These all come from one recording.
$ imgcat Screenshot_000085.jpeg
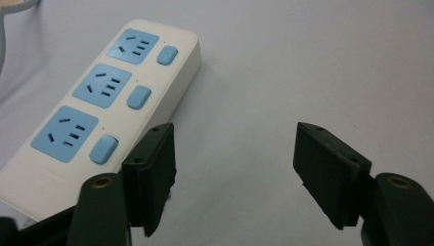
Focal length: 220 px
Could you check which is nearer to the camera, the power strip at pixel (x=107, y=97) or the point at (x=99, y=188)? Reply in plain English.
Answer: Measured from the camera, the closer of the power strip at pixel (x=107, y=97) and the point at (x=99, y=188) is the point at (x=99, y=188).
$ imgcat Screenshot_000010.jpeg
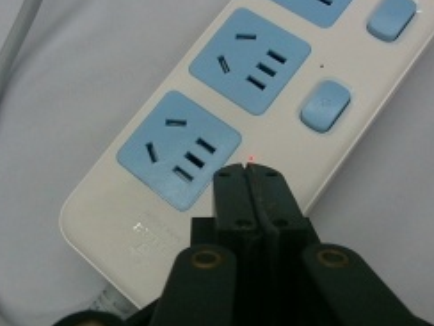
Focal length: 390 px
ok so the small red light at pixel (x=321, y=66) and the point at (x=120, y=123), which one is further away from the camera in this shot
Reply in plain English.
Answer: Seen from the camera, of the small red light at pixel (x=321, y=66) and the point at (x=120, y=123) the further one is the point at (x=120, y=123).
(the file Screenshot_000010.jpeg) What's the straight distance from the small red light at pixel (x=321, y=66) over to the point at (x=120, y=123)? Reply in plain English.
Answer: distance from the small red light at pixel (x=321, y=66) to the point at (x=120, y=123) is roughly 3.6 inches
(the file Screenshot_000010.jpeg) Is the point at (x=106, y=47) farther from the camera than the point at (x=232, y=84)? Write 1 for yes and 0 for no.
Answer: 1
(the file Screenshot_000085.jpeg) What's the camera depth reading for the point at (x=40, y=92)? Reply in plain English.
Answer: The camera's distance to the point at (x=40, y=92) comes out to 8.1 inches.
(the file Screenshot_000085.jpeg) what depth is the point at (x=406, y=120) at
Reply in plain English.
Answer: Along the camera's viewing axis, the point at (x=406, y=120) is 6.8 inches out.
